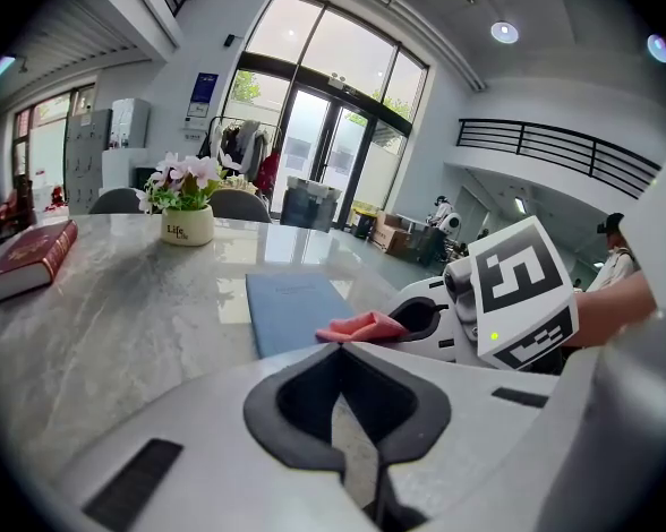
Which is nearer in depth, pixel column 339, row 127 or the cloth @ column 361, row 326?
cloth @ column 361, row 326
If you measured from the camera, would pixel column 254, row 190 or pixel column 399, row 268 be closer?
pixel column 254, row 190
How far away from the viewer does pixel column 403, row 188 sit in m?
3.33
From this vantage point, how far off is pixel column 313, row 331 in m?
0.22
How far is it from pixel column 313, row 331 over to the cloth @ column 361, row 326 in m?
0.08
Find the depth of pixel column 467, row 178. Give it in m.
3.82
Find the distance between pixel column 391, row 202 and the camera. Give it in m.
3.52
